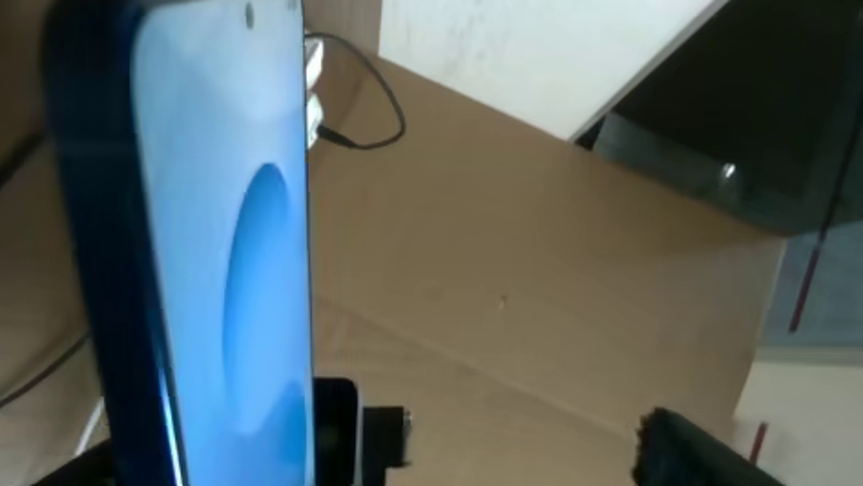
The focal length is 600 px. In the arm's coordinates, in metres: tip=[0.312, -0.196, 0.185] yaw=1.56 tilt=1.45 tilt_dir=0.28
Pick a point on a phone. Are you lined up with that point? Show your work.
Phone: at (219, 265)
Going straight down, the gripper lands at: (246, 365)
Error right in the picture ≈ 0.019 m, after correcting for the viewing angle (in raw pixels, the point is left of the landing spot)
Error up in the picture ≈ 0.018 m
Picture right, in the arm's axes = (cos(yaw), sin(yaw)) = (cos(1.56), sin(1.56)) = (0.011, 1.000)
Picture up, in the arm's axes = (-sin(yaw), cos(yaw)) = (-1.000, 0.011)
Move = error right × picture right + error up × picture up = 0.019 × (0.011, 1.000) + 0.018 × (-1.000, 0.011) = (-0.018, 0.019) m
Target = tip + move = (0.312, -0.196) + (-0.018, 0.019) = (0.294, -0.177) m
Distance to move = √((-0.018)² + 0.019²) = 0.026 m
Lined up (within 0.02 m)? 0.026 ≥ 0.02, so no
